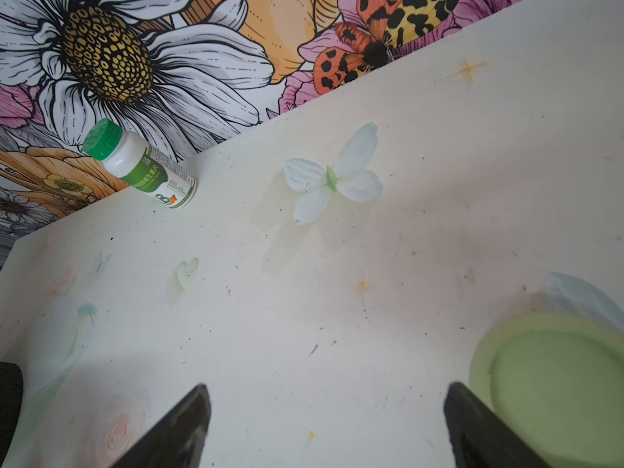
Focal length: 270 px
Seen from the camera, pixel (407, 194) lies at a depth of 21.4 centimeters.
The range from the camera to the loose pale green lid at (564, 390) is 12.4 centimeters.
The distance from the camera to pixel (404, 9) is 25.7 centimeters.
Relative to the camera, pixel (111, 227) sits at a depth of 43.8 centimeters.
